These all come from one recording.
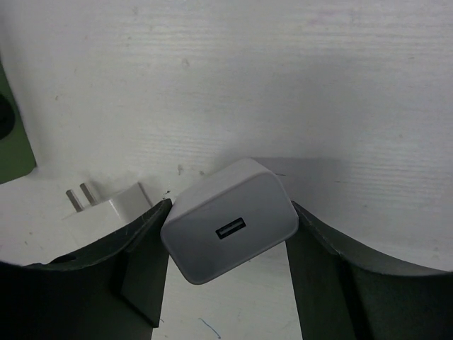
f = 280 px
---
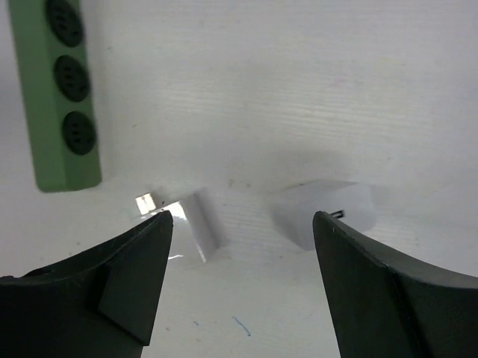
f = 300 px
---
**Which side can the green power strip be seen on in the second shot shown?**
left

